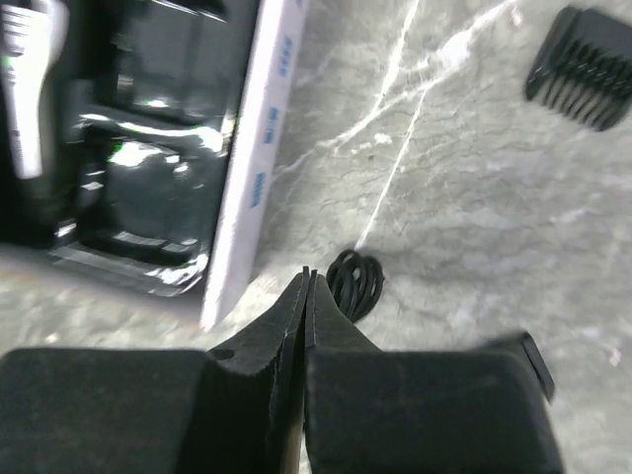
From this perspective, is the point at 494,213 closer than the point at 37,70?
No

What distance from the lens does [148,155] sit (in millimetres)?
162

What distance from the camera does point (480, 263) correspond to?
0.684 ft

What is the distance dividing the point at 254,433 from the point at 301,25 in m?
0.182

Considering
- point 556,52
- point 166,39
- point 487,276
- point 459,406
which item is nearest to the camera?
point 459,406

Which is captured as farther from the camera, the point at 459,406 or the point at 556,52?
the point at 556,52

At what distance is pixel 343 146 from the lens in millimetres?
202

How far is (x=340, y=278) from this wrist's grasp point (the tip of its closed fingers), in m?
0.052

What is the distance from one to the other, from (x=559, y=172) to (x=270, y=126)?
14.7cm

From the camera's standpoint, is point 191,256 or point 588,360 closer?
point 191,256

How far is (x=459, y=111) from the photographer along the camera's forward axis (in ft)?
0.639

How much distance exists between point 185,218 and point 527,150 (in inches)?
6.68

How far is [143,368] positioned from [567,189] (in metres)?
0.219

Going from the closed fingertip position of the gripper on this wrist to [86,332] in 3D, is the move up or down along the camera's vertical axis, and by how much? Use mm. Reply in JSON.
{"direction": "down", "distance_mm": 41}

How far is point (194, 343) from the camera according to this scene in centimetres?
23.0

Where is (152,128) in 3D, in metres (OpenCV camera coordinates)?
(-0.071, -0.044, 0.159)

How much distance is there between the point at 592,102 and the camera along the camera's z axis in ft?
0.608

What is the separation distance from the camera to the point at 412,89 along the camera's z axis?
0.195 meters

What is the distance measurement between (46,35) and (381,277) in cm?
17.7

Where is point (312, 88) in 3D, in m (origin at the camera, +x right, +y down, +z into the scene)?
(-0.006, -0.075, 0.198)

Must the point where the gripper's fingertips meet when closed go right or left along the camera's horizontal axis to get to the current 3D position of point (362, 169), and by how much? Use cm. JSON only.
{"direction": "right", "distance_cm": 2.6}

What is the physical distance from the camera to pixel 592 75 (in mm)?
180

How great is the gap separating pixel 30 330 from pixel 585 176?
32.9 centimetres

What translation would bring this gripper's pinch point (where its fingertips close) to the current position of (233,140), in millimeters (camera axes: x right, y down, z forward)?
(-32, -57, 10)

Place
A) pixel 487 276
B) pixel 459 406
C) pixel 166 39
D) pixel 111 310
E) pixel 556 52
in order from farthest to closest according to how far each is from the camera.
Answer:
pixel 111 310, pixel 487 276, pixel 556 52, pixel 166 39, pixel 459 406

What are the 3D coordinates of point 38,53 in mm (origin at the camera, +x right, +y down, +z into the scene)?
(-115, -73, 155)

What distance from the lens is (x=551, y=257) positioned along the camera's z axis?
0.205 metres
